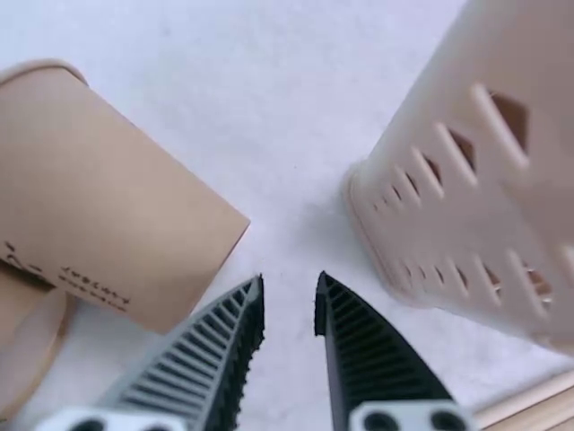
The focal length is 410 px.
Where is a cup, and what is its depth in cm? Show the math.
Position in the image: (99, 224)
Endpoints: (29, 270), (145, 135)
Size in the image = sqrt((145 - 29)^2 + (270 - 135)^2) = 178 px
Actual size: about 5.6 cm
Depth = focal length * actual size / size in the image = 410 * 5.6 / 178 = 12.9 cm
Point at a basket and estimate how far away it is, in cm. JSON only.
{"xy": [474, 180], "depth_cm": 8.3}
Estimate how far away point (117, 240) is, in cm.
12.2
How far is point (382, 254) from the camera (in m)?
0.166
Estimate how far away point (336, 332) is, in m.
0.109
